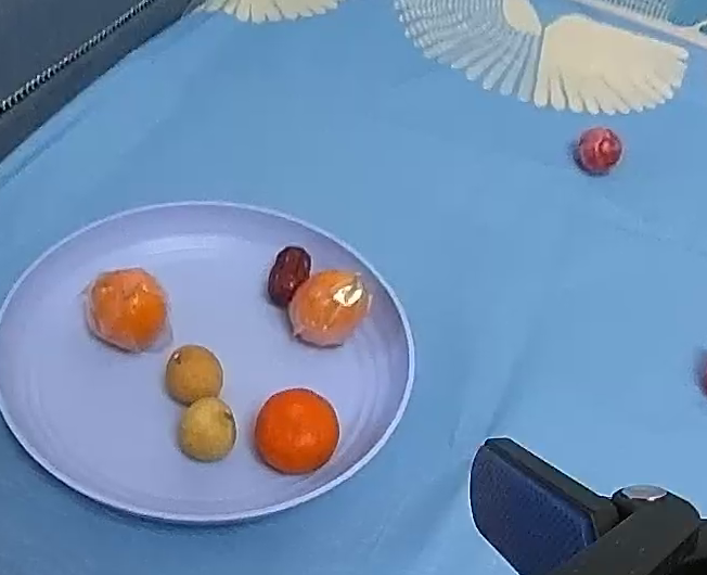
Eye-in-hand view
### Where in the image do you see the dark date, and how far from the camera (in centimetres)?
column 287, row 275, 41.0 cm

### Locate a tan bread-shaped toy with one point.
I can't find the tan bread-shaped toy in this picture.

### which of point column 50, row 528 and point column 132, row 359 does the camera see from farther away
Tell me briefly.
The more distant is point column 132, row 359.

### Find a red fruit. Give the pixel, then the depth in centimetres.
column 599, row 150, 52.3 cm

